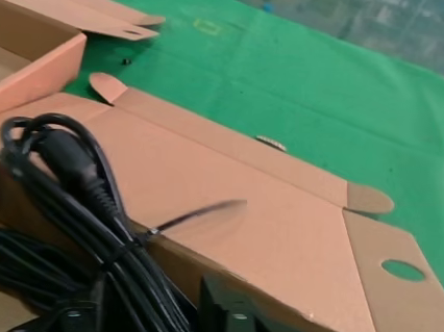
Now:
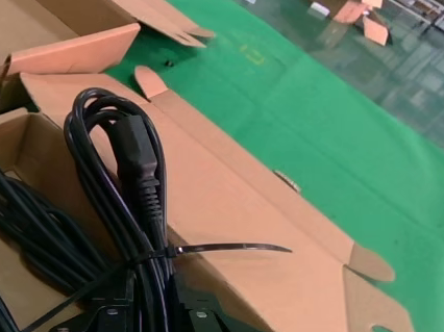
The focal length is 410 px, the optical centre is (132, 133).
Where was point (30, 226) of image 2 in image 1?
[25, 270]
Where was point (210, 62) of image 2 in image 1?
[167, 48]
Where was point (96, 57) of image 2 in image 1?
[50, 79]
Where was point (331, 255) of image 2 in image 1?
[328, 202]
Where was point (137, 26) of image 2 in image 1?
[82, 36]
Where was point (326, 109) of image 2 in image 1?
[292, 59]
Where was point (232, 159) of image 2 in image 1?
[211, 138]
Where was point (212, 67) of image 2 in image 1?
[169, 51]
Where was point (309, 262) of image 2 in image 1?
[309, 219]
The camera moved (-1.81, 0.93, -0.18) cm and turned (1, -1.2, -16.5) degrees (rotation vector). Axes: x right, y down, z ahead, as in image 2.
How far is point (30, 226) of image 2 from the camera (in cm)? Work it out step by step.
Same point in image 1: (25, 270)
Lens distortion: small
With the camera's turn undone = (25, 270) rotated by (-1, 1.2, 16.5) degrees = (-2, 242)
Parallax in x = -2 - 30 = -32 px
Pixels from centre = -2 - 132 = -134 px
Depth = (focal length * move right - pixels from centre * move ahead) / parallax = (410 * (-1.81) - (-134) * (-0.18)) / (-32) = (-742.1 - 24.12) / (-32) = -766.22 / (-32) = 23.9 cm
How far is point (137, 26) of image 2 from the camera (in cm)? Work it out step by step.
Same point in image 1: (82, 36)
Lens distortion: small
With the camera's turn undone = (82, 36) rotated by (-1, 1.2, 16.5) degrees = (119, 35)
Parallax in x = 119 - 137 = -18 px
Pixels from centre = 119 - 132 = -13 px
Depth = (focal length * move right - pixels from centre * move ahead) / parallax = (410 * (-1.81) - (-13) * (-0.18)) / (-18) = (-742.1 - 2.34) / (-18) = -744.44 / (-18) = 41.4 cm
